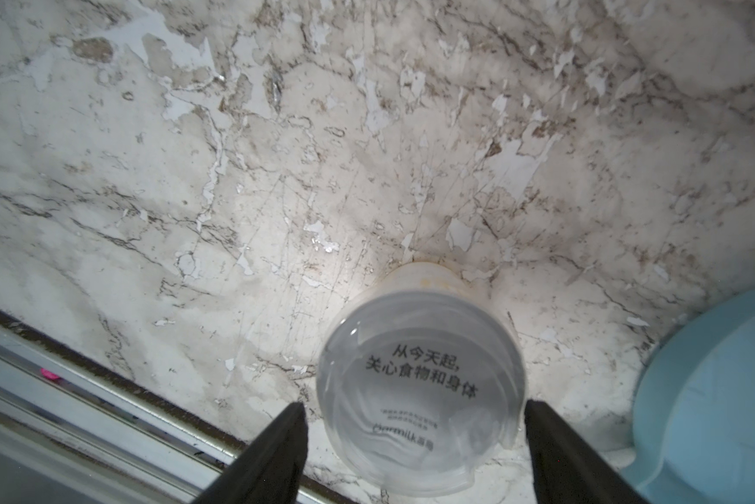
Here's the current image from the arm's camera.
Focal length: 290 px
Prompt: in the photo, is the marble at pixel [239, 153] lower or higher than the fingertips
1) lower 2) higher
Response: 2

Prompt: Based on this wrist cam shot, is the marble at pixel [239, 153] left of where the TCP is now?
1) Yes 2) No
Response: 1

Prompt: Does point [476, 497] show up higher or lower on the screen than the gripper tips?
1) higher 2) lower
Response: 2

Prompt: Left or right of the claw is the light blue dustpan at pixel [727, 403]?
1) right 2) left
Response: 1

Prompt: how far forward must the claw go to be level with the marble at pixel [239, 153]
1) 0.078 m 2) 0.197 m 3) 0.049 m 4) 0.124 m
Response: 1

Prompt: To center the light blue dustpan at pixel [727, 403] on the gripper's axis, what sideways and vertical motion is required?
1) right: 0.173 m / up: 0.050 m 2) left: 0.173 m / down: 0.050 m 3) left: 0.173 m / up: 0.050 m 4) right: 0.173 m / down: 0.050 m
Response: 4

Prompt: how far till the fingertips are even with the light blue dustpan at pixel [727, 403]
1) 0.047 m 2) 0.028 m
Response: 1

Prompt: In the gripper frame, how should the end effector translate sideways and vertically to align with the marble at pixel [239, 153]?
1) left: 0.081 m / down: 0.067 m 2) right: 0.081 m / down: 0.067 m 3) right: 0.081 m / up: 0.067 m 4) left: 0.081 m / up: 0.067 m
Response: 4

